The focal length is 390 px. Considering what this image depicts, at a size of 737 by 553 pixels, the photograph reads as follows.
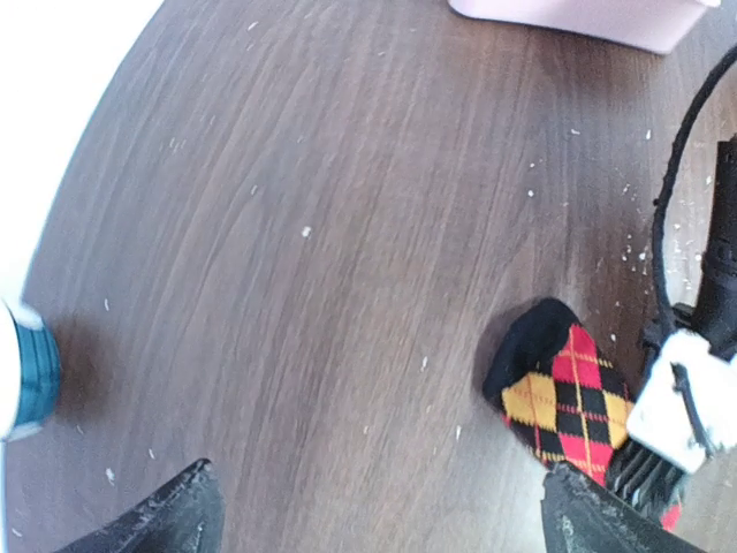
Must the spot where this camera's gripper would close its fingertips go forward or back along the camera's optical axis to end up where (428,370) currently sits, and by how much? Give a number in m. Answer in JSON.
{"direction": "forward", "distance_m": 0.136}

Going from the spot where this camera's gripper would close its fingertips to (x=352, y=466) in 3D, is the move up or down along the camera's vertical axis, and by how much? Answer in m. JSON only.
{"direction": "down", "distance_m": 0.057}

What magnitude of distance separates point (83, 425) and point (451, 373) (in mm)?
299

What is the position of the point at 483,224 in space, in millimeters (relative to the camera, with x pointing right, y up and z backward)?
(68, 41, -242)

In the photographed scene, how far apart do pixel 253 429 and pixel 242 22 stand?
14.26 inches

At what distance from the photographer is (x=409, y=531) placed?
21.2 centimetres

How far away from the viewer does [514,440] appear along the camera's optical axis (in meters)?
0.216

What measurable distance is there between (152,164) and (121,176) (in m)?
0.037

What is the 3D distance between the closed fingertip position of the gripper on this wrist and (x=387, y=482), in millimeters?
143

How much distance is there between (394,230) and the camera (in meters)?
0.247

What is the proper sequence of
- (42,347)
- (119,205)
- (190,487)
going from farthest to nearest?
(119,205) → (42,347) → (190,487)

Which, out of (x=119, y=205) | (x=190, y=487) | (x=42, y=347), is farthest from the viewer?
(x=119, y=205)

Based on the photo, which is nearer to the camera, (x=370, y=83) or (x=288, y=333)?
(x=288, y=333)

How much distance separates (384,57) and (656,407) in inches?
11.75

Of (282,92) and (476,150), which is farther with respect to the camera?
(282,92)

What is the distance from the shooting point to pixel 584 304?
0.739 feet

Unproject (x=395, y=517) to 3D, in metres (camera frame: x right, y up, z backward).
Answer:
(0.011, -0.144, -0.214)

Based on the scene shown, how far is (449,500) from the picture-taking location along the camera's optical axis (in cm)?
21.3

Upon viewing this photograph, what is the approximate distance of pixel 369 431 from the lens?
226 millimetres

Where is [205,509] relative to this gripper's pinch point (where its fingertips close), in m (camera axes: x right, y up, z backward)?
(-0.046, -0.004, 0.010)

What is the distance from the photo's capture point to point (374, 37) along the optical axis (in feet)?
0.917

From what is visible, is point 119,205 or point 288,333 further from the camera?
point 119,205

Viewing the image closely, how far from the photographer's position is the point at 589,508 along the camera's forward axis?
0.068m

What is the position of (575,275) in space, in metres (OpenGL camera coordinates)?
(0.127, 0.008, -0.229)

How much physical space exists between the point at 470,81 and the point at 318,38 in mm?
137

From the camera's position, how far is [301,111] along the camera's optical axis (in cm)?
27.2

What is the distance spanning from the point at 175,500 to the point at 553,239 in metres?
0.243
